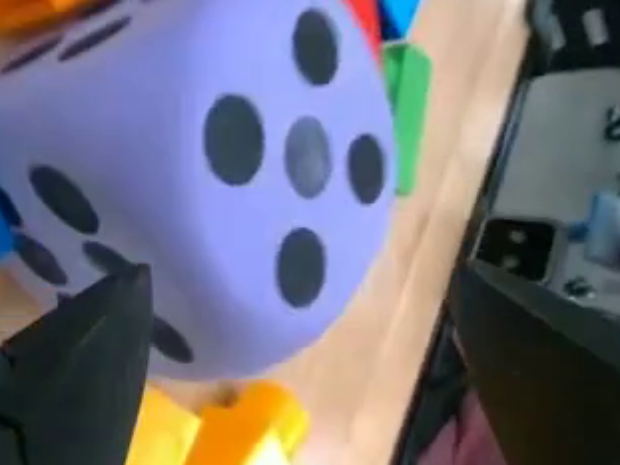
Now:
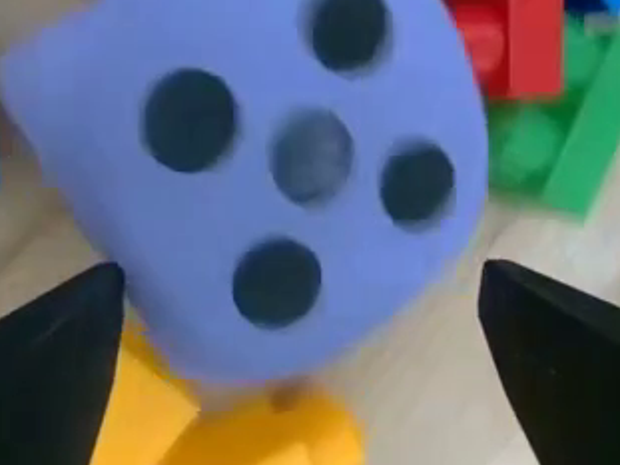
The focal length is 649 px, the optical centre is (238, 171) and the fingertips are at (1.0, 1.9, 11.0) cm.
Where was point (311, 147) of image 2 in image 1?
[308, 150]
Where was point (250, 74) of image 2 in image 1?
[266, 94]
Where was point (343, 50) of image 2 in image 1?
[317, 69]
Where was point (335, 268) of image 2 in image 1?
[334, 249]
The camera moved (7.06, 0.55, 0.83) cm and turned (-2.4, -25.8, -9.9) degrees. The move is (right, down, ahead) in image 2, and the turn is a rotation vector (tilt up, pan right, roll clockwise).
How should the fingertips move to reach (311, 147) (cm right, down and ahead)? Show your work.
Same point in image 1: (308, 150)
Lens distortion: small
Without the rotation = (308, 150) rotated by (2.4, 25.8, 9.9) degrees = (648, 160)
Parallax in x = 648 − 311 = 337 px
Pixels from centre = 648 − 238 = 410 px
Depth = (focal length × move right − pixels from centre × move ahead) / parallax = (649 × 7.06 − 410 × 0.83) / 337 = (4581.94 − 340.3) / 337 = 4241.64 / 337 = 12.6 cm
Right of the camera = (x − centre x) × depth / focal length = (311 − 238) × 12.6 / 649 = 1.4 cm
Down from the camera = (y − centre y) × depth / focal length = (147 − 171) × 12.6 / 649 = -0.5 cm
From the fingertips = (right, down, depth) − fingertips = (1.4, -0.5, 12.6) − (1.0, 1.9, 11.0) = (0.4, -2.4, 1.6) cm
Would the fingertips close on that exact spot? no
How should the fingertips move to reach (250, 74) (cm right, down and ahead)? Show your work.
Same point in image 1: (266, 94)
Lens distortion: small
Without the rotation = (266, 94) rotated by (2.4, 25.8, 9.9) degrees = (605, 88)
Parallax in x = 605 − 250 = 355 px
Pixels from centre = 605 − 238 = 367 px
Depth = (focal length × move right − pixels from centre × move ahead) / parallax = (649 × 7.06 − 367 × 0.83) / 355 = (4581.94 − 304.61) / 355 = 4277.33 / 355 = 12.0 cm
Right of the camera = (x − centre x) × depth / focal length = (250 − 238) × 12.0 / 649 = 0.2 cm
Down from the camera = (y − centre y) × depth / focal length = (74 − 171) × 12.0 / 649 = -1.8 cm
From the fingertips = (right, down, depth) − fingertips = (0.2, -1.8, 12.0) − (1.0, 1.9, 11.0) = (-0.8, -3.7, 1.0) cm
Would the fingertips close on that exact spot? no
